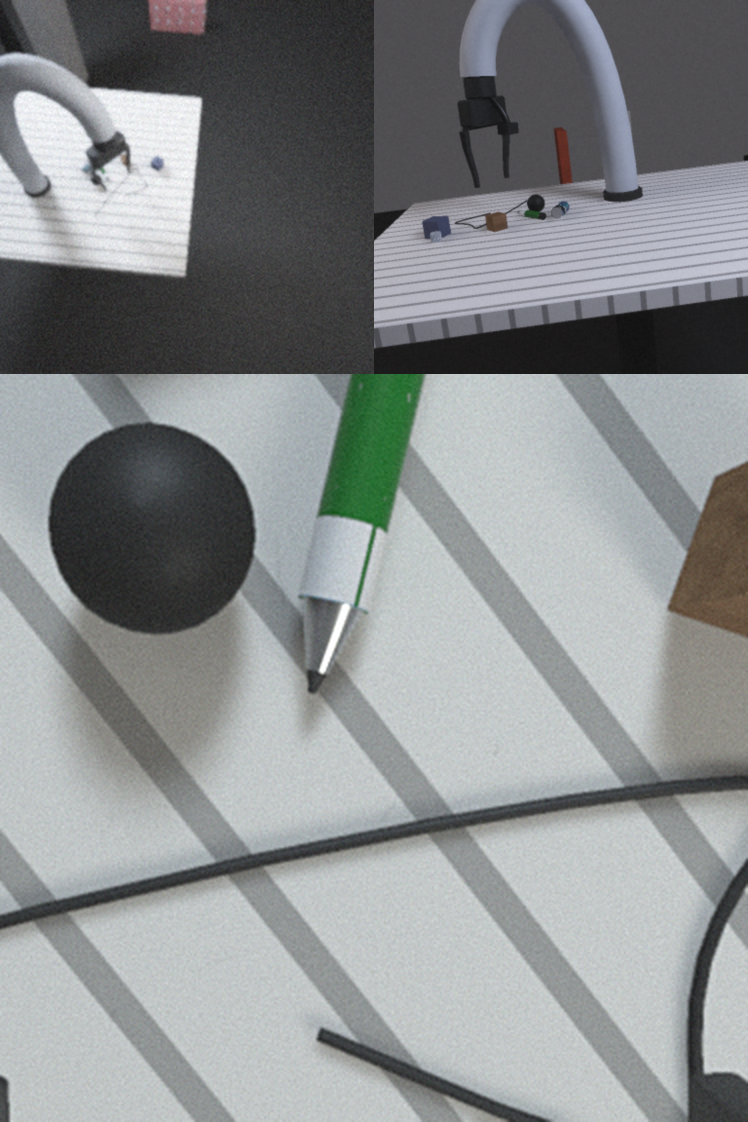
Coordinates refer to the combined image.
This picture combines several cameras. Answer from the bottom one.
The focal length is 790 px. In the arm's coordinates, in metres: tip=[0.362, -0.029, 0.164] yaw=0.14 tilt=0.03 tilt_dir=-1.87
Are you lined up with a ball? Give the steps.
Ball: pixel (152, 529)
Going straight down, the gripper lands at: (324, 939)
Offset right in the picture: about -0.032 m
Offset up in the picture: about 0.084 m
Picture right, in the arm's axes = (cos(yaw), sin(yaw)) = (cos(0.14), sin(0.14)) = (0.990, 0.140)
Picture up, in the arm's axes = (-sin(yaw), cos(yaw)) = (-0.140, 0.990)
Move = offset right * picture right + offset up * picture up = -0.032 * (0.990, 0.140) + 0.084 * (-0.140, 0.990) = (-0.043, 0.079) m
New position = tip + move = (0.362, -0.029) + (-0.043, 0.079) = (0.319, 0.050) m
Distance to move = sqrt((-0.043)^2 + 0.079^2) = 0.090 m
Lined up (within 0.02 m)? 0.090 >= 0.02, so no
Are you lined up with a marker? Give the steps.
Marker: pixel (356, 503)
Going straight down, the gripper lands at: (324, 939)
Offset right in the picture: about 0.005 m
Offset up in the picture: about 0.094 m
Picture right, in the arm's axes = (cos(yaw), sin(yaw)) = (cos(0.14), sin(0.14)) = (0.990, 0.140)
Picture up, in the arm's axes = (-sin(yaw), cos(yaw)) = (-0.140, 0.990)
Move = offset right * picture right + offset up * picture up = 0.005 * (0.990, 0.140) + 0.094 * (-0.140, 0.990) = (-0.008, 0.094) m
New position = tip + move = (0.362, -0.029) + (-0.008, 0.094) = (0.354, 0.065) m
Distance to move = sqrt((-0.008)^2 + 0.094^2) = 0.094 m
Lined up (within 0.02 m)? 0.094 >= 0.02, so no
